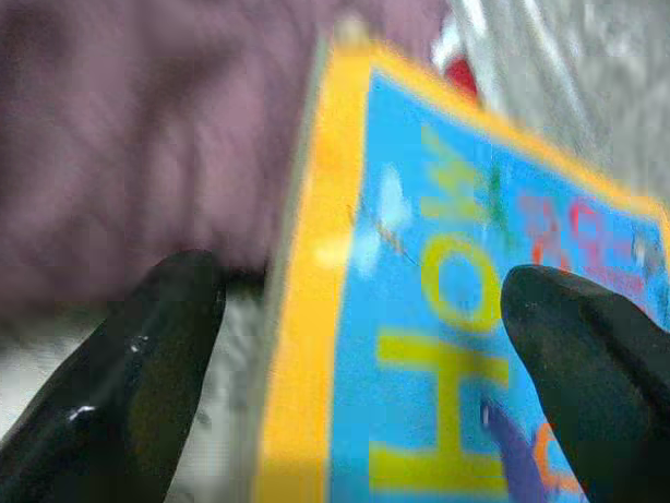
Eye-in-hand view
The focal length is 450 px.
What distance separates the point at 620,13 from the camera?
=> about 41.7 centimeters
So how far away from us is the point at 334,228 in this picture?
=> about 11.0 centimeters
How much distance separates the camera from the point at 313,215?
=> about 10.8 centimeters
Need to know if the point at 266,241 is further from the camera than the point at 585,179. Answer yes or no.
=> no
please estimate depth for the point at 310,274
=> about 10.3 centimeters
